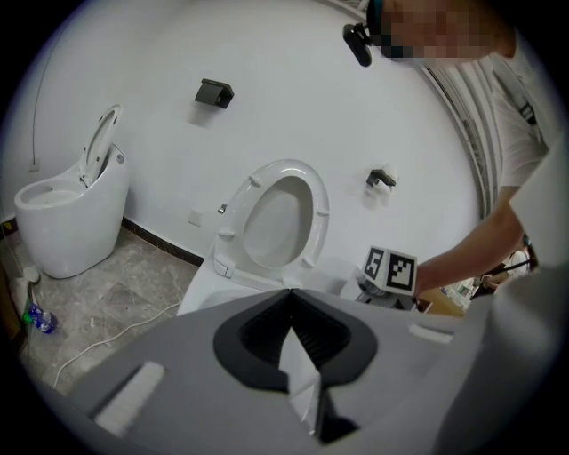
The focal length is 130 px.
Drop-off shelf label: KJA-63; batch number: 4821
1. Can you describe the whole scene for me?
A room with plain white walls and grey tiled flooring has two white toilets with their lids up. On the right, a person with a blurred face reaches an arm toward a device with black and white square markers. Dark gripper parts and a grey surface fill the front of the view.
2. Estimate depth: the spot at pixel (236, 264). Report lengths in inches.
16.7
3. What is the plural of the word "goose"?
Geese
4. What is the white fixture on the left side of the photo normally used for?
It is a toilet, used for getting rid of human waste by flushing it away.
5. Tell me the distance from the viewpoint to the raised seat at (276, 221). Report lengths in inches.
19.0
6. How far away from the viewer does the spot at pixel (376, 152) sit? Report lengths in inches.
28.8
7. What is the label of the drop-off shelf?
KJA-63
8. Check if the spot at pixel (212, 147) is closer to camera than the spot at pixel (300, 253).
no
